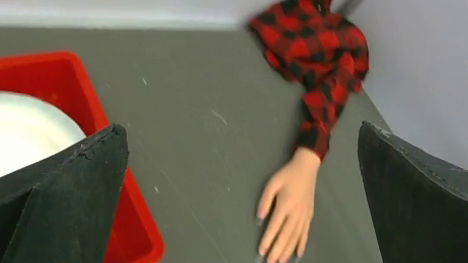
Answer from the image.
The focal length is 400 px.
Q: Looking down the gripper's axis, how far ahead of the tips is the red tray @ column 54, row 76? Answer in a sentence.
A: Counting only the direction the gripper points, the red tray @ column 54, row 76 is ahead of the jaw tips by 25.5 cm.
Q: how far sideways is the red tray @ column 54, row 76 from the tool tip
Answer in a sentence.
A: Taken left-right from the claw, the red tray @ column 54, row 76 is located 24.5 cm to the left.
